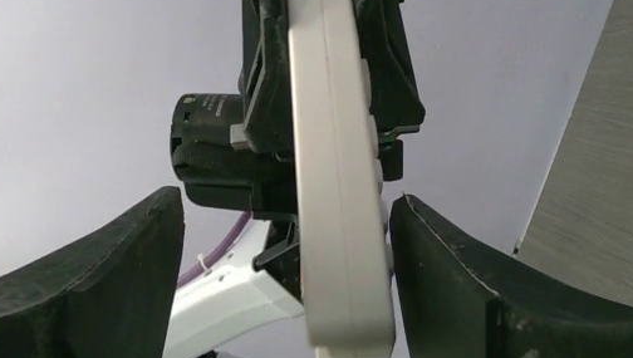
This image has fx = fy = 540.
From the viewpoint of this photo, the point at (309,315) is 4.7 inches away.
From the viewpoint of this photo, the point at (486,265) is 3.7 inches away.
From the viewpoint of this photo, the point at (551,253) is 25.0 inches away.
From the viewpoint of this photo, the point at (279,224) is 14.7 inches away.
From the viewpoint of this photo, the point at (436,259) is 4.0 inches away.
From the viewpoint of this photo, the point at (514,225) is 30.5 inches away.
